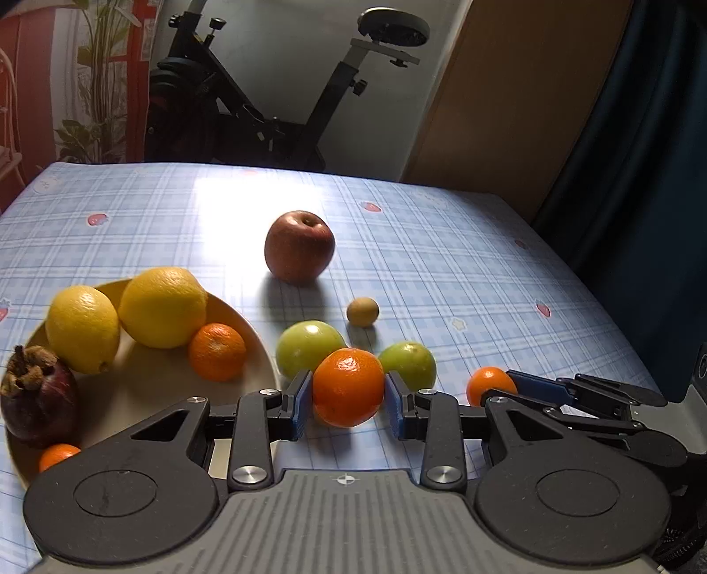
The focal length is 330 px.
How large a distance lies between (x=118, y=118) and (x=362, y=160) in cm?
91.7

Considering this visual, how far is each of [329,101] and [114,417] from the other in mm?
918

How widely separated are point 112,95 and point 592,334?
1.18 metres

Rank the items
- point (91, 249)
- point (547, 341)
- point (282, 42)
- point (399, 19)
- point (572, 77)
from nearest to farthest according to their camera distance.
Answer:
point (91, 249) → point (547, 341) → point (572, 77) → point (399, 19) → point (282, 42)

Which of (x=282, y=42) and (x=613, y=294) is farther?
(x=282, y=42)

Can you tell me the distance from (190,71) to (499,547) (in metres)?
1.17

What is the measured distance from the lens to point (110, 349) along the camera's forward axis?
15.9cm

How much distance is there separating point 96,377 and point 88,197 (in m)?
0.27

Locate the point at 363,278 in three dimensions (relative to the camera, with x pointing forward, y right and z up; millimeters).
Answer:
(314, 13, 19)

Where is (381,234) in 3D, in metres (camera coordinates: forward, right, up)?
(0.378, 0.037, 0.074)

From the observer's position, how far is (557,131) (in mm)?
503

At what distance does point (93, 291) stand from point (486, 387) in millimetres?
250

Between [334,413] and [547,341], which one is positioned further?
[547,341]

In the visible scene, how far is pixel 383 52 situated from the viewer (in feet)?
2.29

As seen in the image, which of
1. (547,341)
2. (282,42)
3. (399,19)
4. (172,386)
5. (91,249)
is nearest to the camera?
(172,386)

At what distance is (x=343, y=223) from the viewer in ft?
1.23

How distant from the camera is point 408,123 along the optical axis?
111.6cm

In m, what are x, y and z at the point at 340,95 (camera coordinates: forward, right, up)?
(0.802, -0.023, 0.568)

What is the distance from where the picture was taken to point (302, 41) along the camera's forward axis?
0.88 m

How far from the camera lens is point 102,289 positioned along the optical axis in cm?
19.1

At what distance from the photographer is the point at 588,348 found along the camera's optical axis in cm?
33.5

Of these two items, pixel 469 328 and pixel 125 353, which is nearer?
pixel 125 353

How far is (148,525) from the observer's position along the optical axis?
0.131ft
